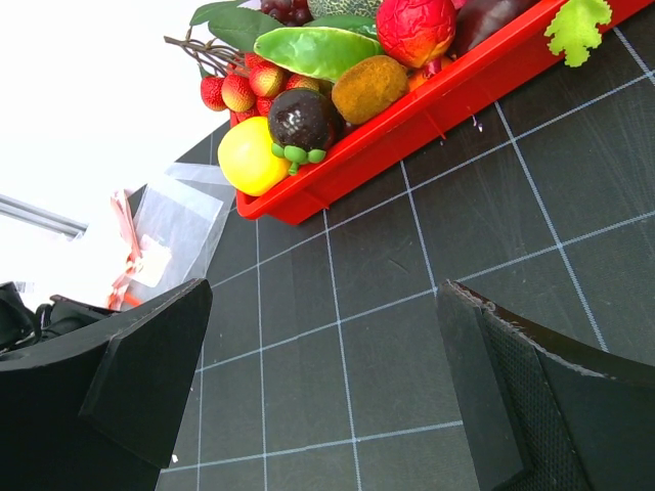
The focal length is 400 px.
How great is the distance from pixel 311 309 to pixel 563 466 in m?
0.360

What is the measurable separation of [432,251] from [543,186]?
10.5 cm

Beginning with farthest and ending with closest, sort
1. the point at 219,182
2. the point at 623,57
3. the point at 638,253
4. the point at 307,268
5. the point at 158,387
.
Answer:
1. the point at 219,182
2. the point at 307,268
3. the point at 623,57
4. the point at 638,253
5. the point at 158,387

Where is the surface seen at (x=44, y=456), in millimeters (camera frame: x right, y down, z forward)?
(-48, 36, 67)

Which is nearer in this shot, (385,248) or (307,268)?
(385,248)

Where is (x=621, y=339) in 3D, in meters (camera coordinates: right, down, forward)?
(0.193, 0.062, 0.261)

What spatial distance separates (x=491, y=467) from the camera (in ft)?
0.336

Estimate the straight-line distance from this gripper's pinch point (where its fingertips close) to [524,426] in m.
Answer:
0.081

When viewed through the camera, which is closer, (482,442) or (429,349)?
(482,442)

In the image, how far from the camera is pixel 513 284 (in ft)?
1.029

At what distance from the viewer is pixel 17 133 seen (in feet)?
2.225

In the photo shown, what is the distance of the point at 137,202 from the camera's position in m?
0.787

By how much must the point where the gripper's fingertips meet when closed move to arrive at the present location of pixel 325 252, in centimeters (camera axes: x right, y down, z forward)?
(-0.1, -1.0, 29.3)

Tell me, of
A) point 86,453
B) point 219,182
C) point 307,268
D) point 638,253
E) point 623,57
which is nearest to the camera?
point 86,453

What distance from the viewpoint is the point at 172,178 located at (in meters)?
0.718

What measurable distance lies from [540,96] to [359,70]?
0.536 feet

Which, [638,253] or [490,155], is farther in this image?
[490,155]

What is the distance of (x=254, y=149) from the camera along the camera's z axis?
1.275 ft

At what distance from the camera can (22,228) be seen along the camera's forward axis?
845 millimetres

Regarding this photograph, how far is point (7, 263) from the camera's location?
0.799m

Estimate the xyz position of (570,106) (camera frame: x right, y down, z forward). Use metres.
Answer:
(0.203, -0.116, 0.333)

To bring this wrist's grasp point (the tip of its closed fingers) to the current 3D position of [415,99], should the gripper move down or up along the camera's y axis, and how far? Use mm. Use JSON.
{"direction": "up", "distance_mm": 140}

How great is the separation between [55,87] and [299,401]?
597mm

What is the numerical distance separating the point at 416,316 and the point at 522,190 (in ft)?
0.458

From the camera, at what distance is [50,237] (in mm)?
887

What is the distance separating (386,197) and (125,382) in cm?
35.4

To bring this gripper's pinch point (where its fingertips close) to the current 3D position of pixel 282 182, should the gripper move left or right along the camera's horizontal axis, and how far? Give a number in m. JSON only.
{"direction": "left", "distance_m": 0.043}
